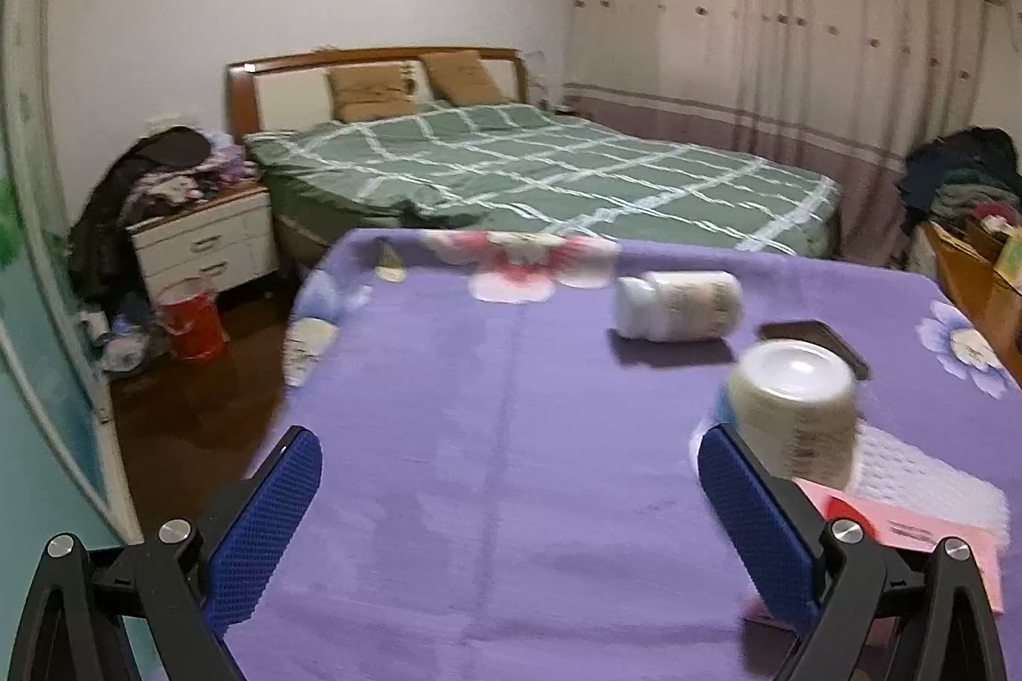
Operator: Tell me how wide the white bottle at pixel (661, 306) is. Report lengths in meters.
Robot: 0.046 meters
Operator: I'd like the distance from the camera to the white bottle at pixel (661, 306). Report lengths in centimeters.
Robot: 29.0 centimeters
